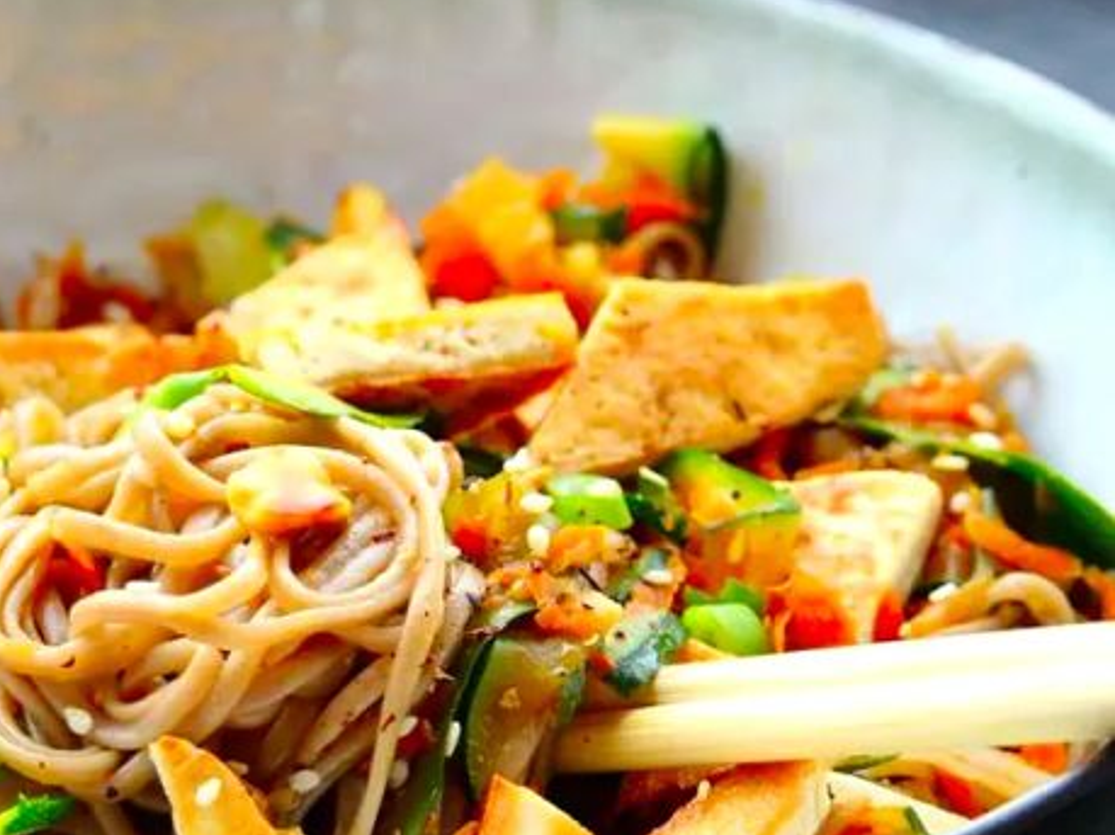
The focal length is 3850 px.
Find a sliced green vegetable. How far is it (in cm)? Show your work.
Position in the image: (268, 396)
Edges: (156, 382), (421, 418)
Span in pixels = √((421 - 156)² + (418 - 382)²) = 267 px
Actual span ≈ 2.8 cm
Depth = focal length · actual span / span in pixels = 3850 · 2.8 / 267 = 40.4 cm
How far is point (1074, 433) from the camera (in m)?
0.432
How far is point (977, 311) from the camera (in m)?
0.449
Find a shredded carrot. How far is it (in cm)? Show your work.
Position in the image: (1019, 549)
Edges: (963, 520), (1077, 576)
Span in pixels = √((1077 - 963)² + (576 - 520)²) = 127 px
Actual span ≈ 1.4 cm
Depth = focal length · actual span / span in pixels = 3850 · 1.4 / 127 = 42.4 cm
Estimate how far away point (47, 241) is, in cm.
49.3
